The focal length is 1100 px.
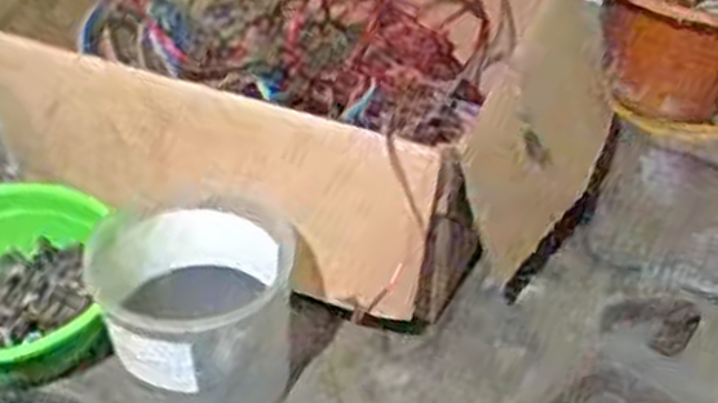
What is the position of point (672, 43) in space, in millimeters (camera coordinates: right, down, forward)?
(342, -173, 1190)

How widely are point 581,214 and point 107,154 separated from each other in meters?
0.490

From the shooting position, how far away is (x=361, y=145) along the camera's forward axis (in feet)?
3.168

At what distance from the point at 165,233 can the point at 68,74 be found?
17.2 cm

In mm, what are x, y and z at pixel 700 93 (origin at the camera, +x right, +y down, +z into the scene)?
(381, -122, 1212)

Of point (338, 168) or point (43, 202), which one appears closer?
point (338, 168)

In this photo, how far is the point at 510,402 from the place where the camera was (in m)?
0.969

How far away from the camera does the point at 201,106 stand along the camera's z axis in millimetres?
993

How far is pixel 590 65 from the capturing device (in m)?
1.230

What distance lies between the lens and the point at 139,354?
0.899m

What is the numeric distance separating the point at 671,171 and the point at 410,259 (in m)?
0.407

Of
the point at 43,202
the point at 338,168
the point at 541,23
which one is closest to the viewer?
the point at 338,168

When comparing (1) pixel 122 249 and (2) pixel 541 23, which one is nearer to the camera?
(1) pixel 122 249

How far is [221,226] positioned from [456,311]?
243mm

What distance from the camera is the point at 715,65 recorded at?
46.70 inches

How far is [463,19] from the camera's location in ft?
3.907

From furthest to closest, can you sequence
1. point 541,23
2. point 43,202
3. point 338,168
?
point 541,23 → point 43,202 → point 338,168

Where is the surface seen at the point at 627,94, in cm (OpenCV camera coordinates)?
(30.7, -12.2, 124.4)

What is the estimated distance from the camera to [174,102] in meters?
0.997

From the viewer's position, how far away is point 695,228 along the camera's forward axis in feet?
3.752

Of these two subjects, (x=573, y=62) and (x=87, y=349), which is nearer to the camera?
(x=87, y=349)

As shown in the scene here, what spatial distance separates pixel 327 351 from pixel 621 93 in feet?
1.557

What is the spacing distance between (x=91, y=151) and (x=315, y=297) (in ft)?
0.901
